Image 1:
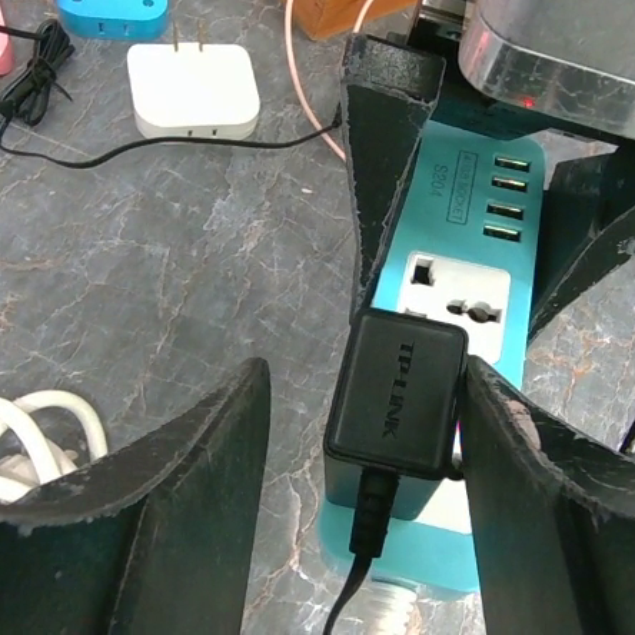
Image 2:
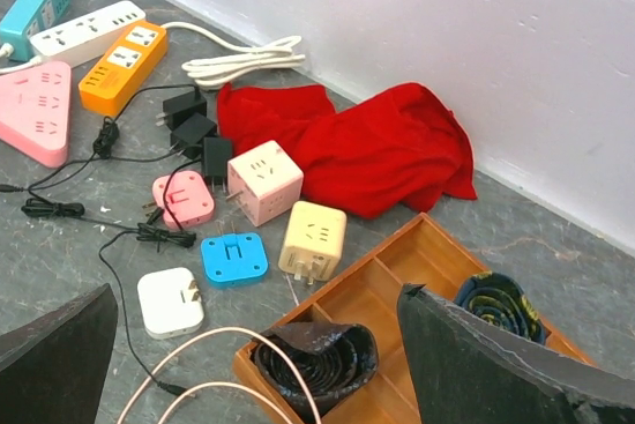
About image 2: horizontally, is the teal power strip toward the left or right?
Left.
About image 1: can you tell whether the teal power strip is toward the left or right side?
Right.
